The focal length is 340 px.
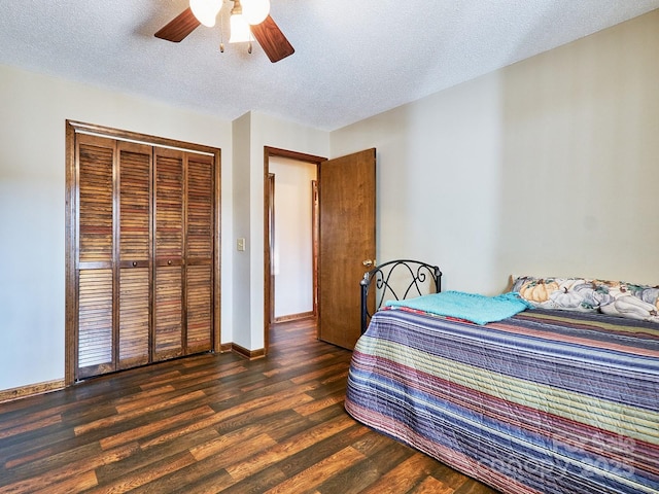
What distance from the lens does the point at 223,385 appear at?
2746 mm

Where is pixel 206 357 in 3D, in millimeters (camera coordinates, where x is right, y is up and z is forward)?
(-1243, -1118, 3438)

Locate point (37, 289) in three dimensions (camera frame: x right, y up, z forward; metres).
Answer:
(-2.26, -0.33, 2.63)

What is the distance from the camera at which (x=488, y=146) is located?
8.62 feet

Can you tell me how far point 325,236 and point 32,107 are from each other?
2757 millimetres

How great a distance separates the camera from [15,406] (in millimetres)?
2426

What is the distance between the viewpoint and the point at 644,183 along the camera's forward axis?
196 cm

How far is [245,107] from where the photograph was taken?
3314 mm

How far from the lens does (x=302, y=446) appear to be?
6.28 ft

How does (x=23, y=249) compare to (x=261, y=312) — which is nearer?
(x=23, y=249)

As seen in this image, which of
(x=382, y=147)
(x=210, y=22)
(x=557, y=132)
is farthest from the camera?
(x=382, y=147)

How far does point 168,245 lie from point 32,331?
1.20m

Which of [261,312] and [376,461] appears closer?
[376,461]

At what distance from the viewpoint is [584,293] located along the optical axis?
2.04 metres

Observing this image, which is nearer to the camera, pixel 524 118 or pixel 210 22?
pixel 210 22

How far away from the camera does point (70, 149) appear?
277 centimetres

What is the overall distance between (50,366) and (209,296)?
1.35 meters

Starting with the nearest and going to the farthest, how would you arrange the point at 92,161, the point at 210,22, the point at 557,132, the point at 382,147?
the point at 210,22
the point at 557,132
the point at 92,161
the point at 382,147

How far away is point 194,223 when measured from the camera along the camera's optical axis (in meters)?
3.45

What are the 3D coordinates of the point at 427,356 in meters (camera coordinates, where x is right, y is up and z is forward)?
(0.54, -0.61, 1.88)

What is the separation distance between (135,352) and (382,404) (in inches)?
92.3

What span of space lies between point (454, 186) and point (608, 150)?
1006mm

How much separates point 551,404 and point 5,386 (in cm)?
349
